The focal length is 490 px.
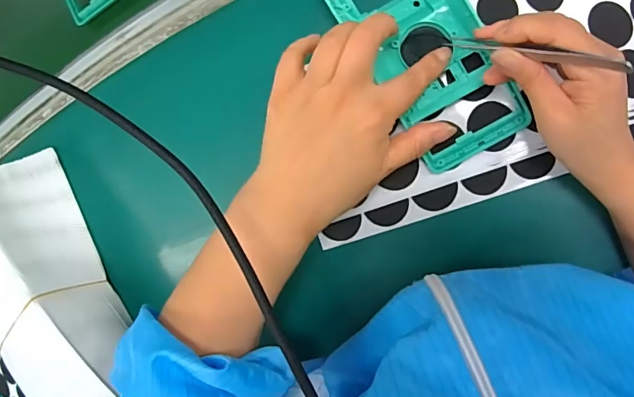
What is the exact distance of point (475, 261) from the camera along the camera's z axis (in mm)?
345

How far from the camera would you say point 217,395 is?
26.8 centimetres

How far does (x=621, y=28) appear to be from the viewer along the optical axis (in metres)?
0.281

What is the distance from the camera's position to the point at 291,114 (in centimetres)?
29.3

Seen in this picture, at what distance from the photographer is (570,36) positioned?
21.9cm

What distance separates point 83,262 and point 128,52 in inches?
7.91

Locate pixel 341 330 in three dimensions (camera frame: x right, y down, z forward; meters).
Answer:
(0.019, 0.104, 0.378)

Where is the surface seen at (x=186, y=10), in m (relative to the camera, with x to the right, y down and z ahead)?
(-0.117, -0.166, 0.399)

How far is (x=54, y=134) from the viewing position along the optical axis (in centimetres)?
45.8

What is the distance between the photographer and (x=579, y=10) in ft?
0.950

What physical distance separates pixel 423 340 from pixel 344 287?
14.5 centimetres

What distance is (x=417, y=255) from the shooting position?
0.358 m

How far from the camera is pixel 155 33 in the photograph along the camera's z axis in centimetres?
41.1

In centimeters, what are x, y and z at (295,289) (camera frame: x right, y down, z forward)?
(-1.8, 7.2, 38.6)
